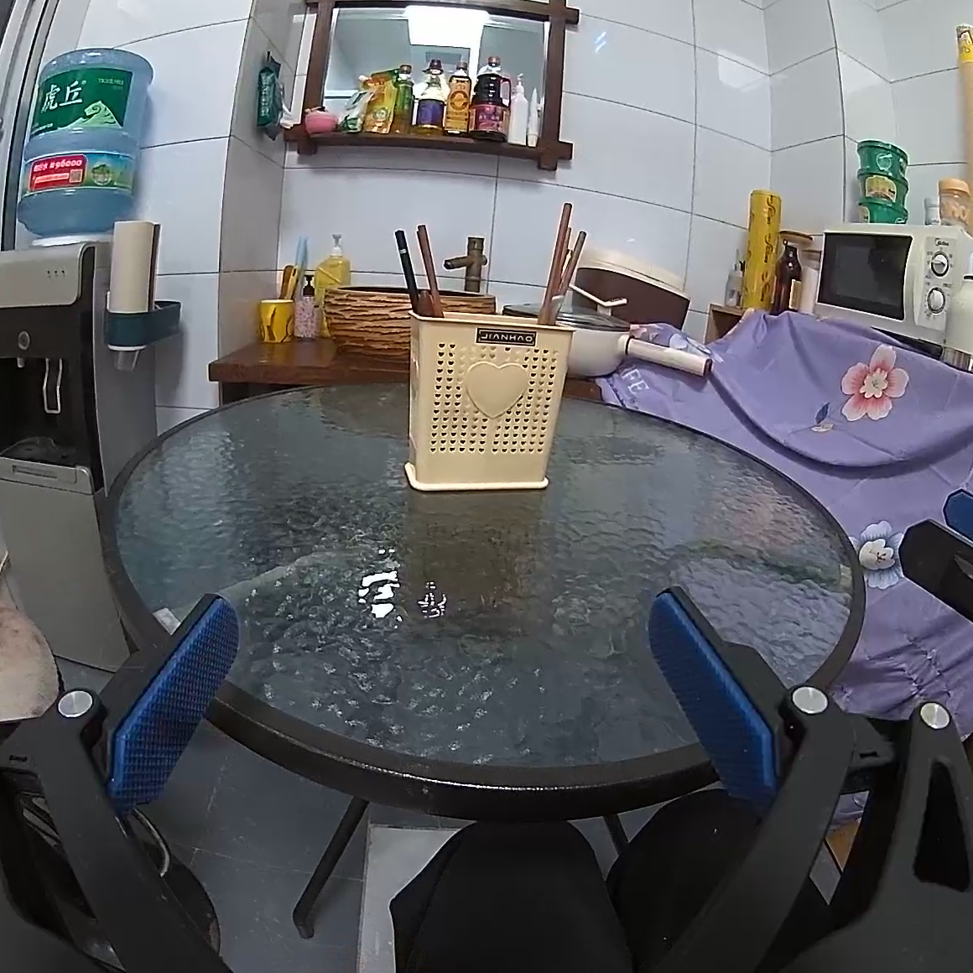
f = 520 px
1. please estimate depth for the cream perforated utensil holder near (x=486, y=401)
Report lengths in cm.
around 44.8 cm
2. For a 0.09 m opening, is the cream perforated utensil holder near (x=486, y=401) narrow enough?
no
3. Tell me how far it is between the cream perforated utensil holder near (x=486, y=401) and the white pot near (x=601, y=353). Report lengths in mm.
around 630 mm
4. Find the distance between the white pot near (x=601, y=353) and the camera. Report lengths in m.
around 0.993 m
